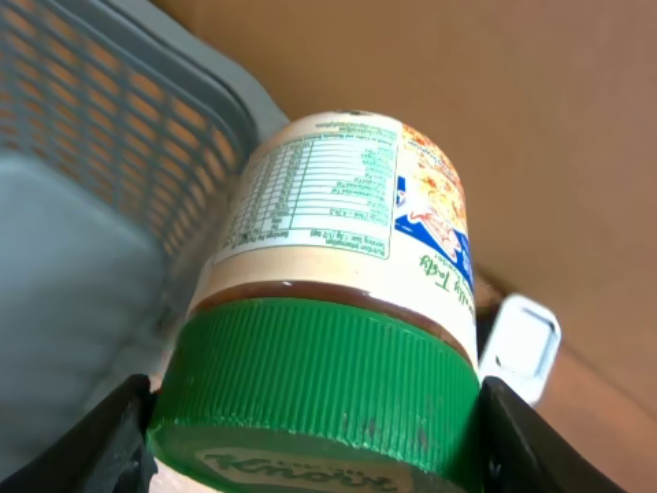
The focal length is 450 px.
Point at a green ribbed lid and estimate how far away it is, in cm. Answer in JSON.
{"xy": [318, 397], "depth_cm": 7.0}
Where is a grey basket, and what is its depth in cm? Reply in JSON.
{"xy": [60, 125], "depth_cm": 39.9}
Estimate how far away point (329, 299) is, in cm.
8.4
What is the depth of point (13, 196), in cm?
45.7
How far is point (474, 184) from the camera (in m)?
0.561
